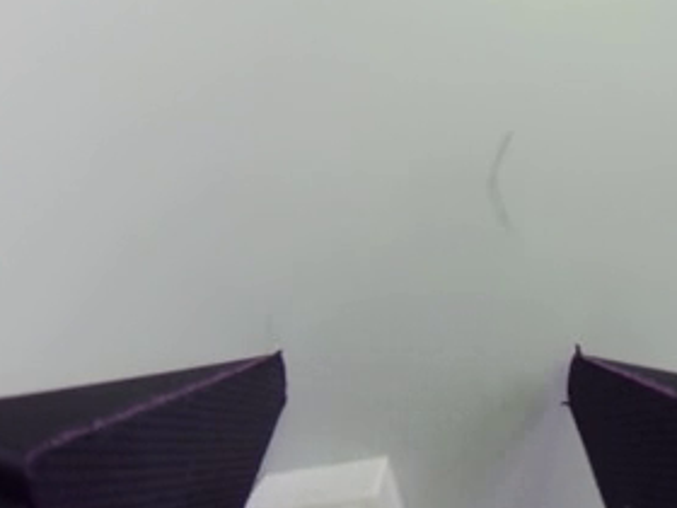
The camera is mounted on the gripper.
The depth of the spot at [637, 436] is 7.9 centimetres.
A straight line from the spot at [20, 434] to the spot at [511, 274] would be 9.7 centimetres long.
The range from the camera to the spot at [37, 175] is 13.9 centimetres.
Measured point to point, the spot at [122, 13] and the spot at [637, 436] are 15.4 centimetres apart.
